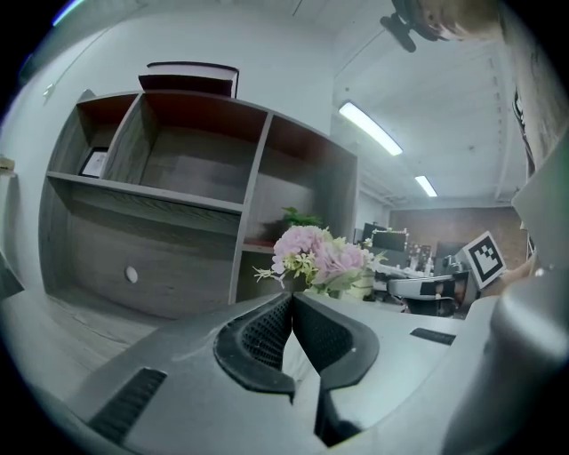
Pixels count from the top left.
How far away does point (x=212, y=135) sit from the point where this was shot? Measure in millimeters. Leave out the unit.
305

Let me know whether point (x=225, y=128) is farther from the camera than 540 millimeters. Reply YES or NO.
NO

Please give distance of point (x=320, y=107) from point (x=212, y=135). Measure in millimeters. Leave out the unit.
403

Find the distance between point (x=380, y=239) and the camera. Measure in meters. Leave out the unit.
1.999

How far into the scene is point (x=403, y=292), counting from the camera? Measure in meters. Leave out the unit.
0.165

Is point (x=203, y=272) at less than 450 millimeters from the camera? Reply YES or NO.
YES

